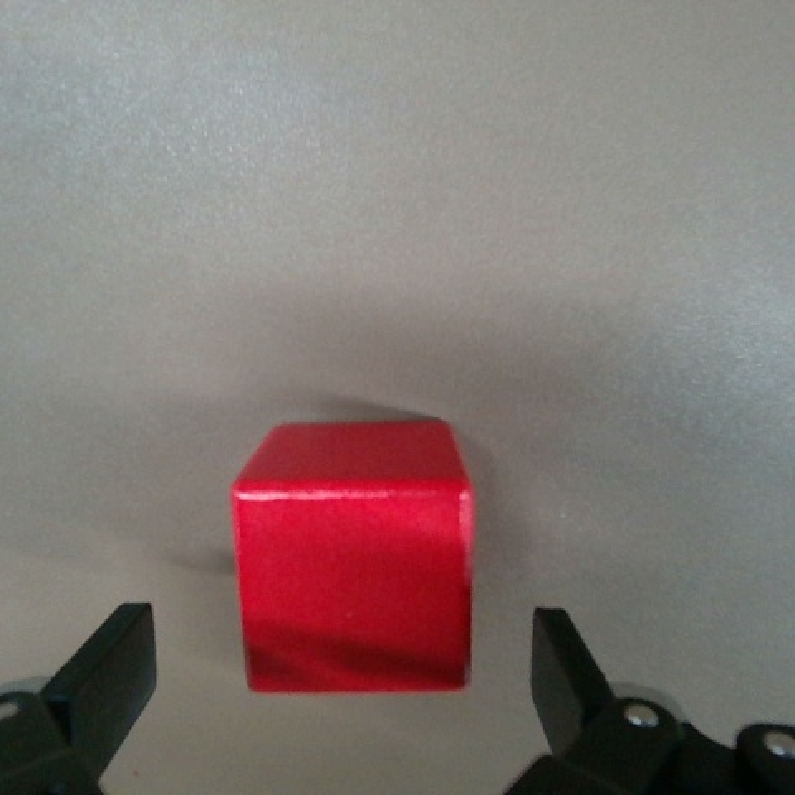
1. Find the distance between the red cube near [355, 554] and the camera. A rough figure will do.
around 13 cm
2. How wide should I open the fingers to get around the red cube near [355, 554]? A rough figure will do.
around 5 cm
